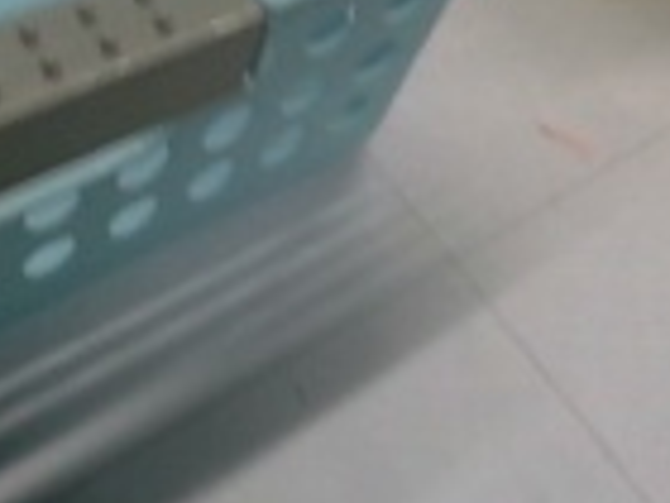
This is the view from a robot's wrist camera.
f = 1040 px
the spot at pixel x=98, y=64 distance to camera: 10.3 centimeters
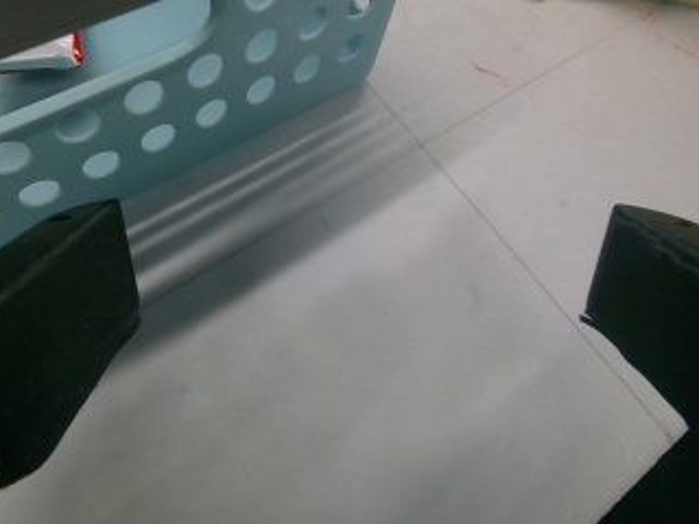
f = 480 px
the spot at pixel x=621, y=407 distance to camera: 12.9 centimeters
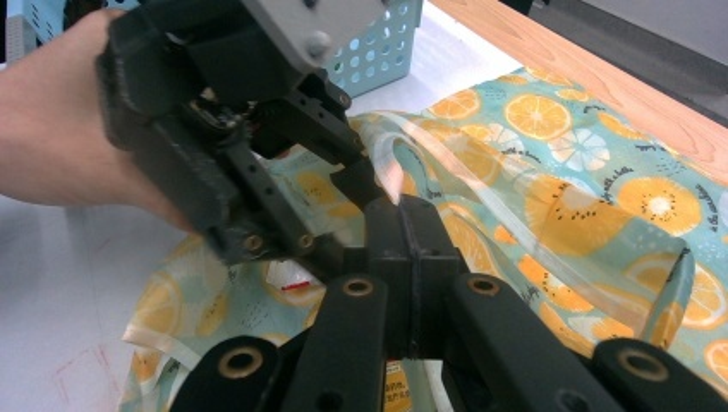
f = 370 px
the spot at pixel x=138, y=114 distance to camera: 11.1 centimeters
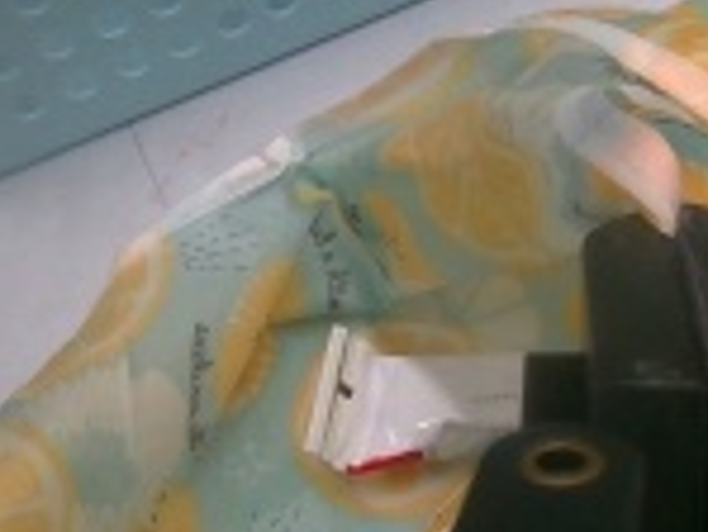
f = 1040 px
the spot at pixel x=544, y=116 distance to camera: 17.5 centimeters
